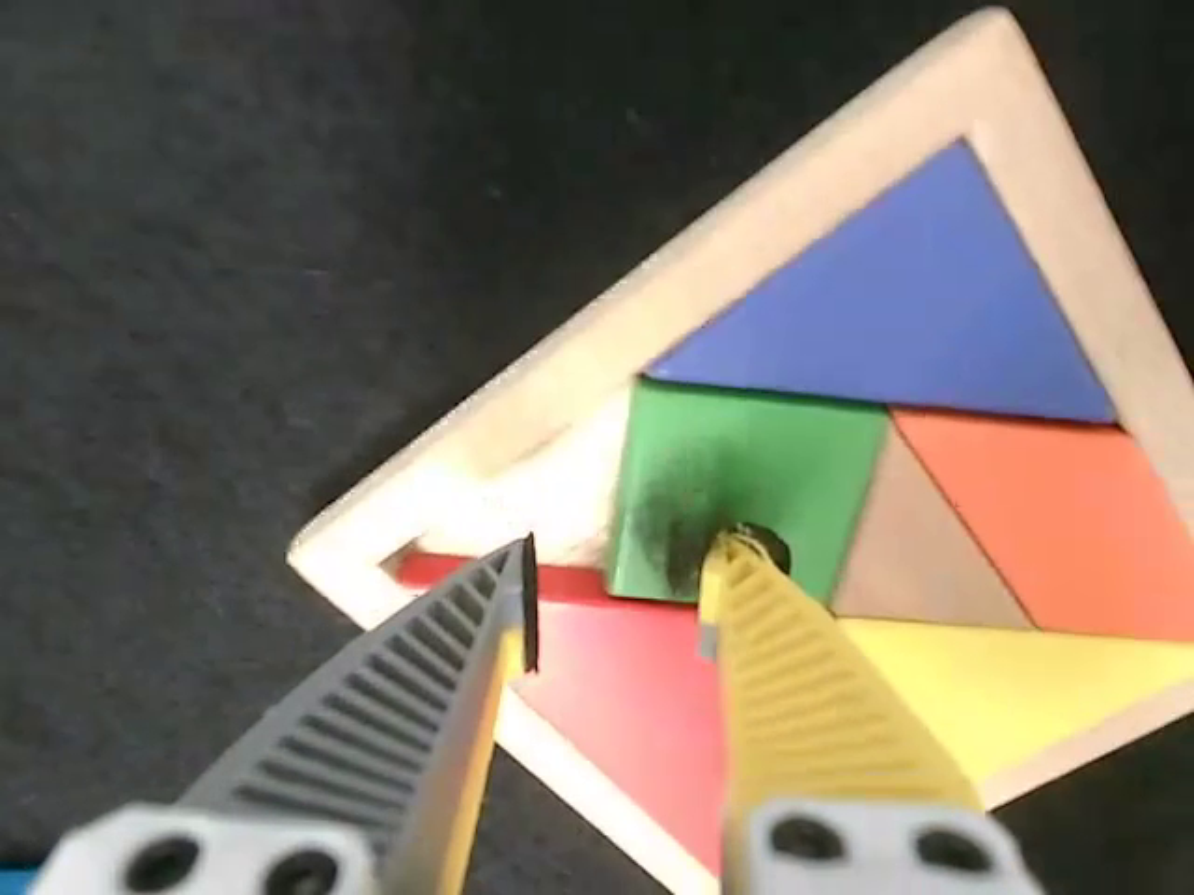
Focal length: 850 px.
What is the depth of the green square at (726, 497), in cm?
12.4
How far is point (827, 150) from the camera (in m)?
0.10
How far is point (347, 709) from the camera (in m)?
0.09
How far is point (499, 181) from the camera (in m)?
0.10
